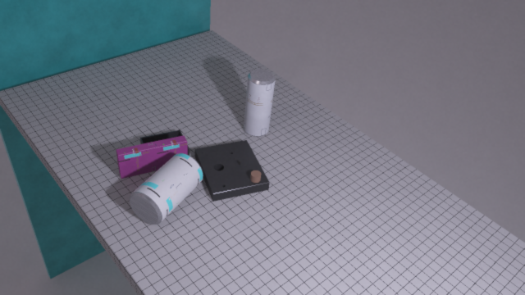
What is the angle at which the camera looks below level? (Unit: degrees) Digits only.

40

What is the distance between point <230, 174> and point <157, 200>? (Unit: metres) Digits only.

0.162

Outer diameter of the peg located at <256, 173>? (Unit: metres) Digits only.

0.018

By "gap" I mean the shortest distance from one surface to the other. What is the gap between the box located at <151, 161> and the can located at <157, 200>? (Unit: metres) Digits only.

0.020

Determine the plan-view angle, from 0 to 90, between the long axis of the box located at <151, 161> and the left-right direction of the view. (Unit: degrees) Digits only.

25

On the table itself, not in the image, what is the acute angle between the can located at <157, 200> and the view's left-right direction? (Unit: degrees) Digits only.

61

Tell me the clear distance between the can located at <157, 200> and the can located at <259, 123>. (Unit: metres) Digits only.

0.176

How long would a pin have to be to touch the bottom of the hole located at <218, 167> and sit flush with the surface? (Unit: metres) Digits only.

0.011

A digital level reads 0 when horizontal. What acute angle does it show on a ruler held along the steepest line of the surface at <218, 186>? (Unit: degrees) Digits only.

1

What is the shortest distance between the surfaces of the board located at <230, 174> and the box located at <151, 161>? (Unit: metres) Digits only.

0.018

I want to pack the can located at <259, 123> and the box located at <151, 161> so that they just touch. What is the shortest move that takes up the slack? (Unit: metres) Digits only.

0.145

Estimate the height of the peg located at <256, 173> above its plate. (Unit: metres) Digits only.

0.014

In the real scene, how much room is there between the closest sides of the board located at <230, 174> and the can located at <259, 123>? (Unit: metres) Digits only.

0.035

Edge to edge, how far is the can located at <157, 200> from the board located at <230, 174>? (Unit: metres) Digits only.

0.010

